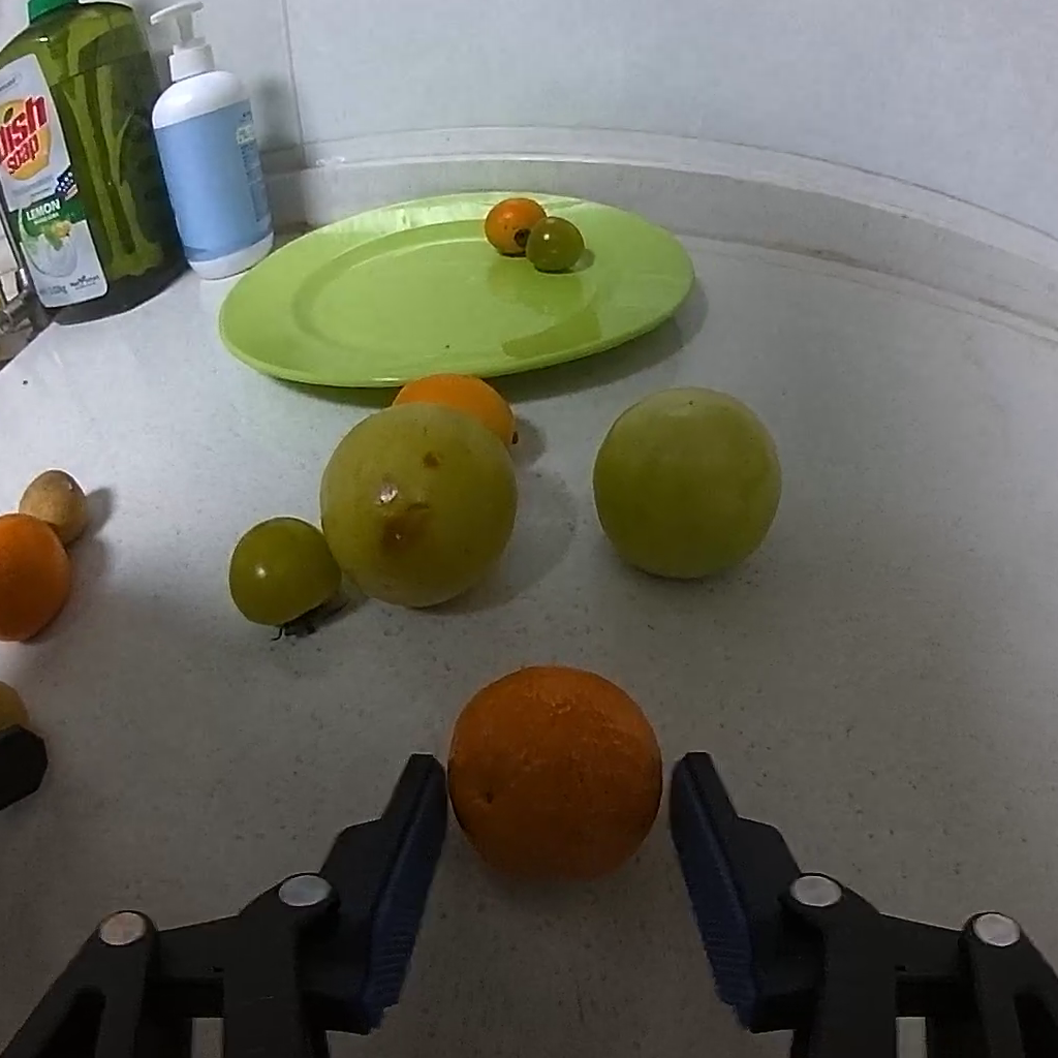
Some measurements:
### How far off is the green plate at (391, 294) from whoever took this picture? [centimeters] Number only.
27.3

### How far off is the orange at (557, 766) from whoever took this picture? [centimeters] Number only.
10.0

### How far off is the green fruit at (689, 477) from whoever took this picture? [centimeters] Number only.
14.5

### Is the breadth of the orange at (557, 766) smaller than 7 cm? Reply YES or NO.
YES

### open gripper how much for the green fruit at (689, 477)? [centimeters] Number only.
4.7

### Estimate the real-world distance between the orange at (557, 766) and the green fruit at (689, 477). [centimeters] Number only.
7.7

